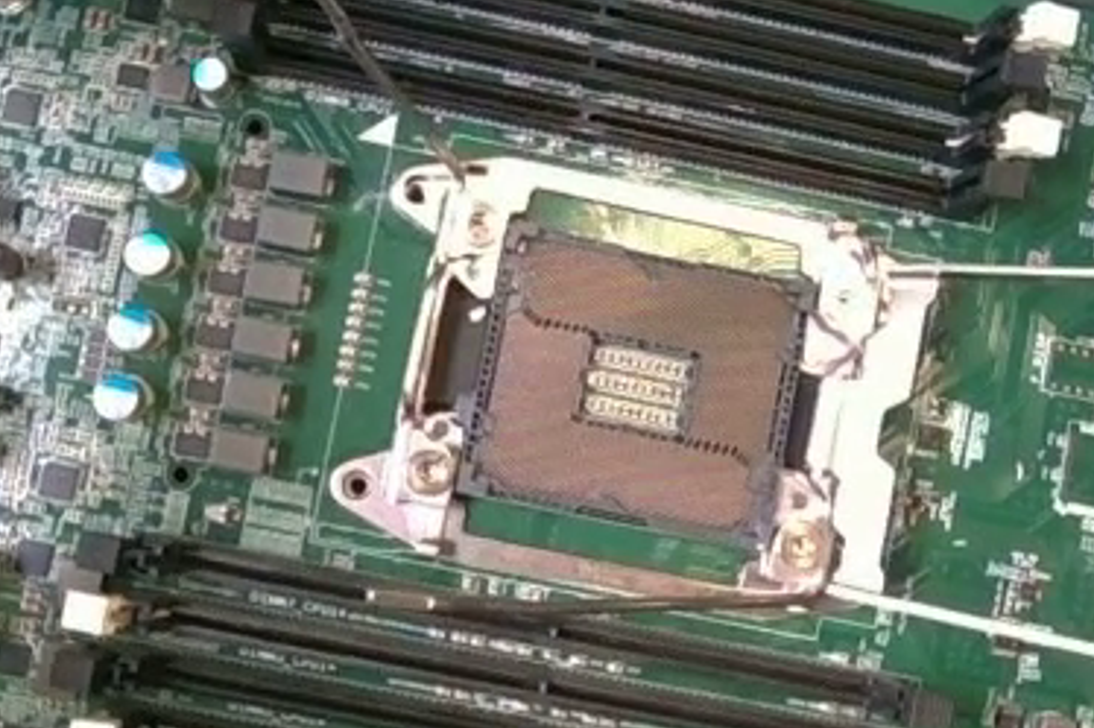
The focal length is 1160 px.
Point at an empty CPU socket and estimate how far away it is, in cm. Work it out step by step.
Pixel: (630, 387)
Edges: (483, 355), (787, 413)
Size in the image = sqrt((787 - 483)^2 + (413 - 355)^2) = 309 px
Real size ≈ 5.9 cm
Distance = focal length * real size / size in the image = 1160 * 5.9 / 309 = 22.1 cm
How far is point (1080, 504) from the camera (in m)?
0.222
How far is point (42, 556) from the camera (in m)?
0.213
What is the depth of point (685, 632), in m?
0.216
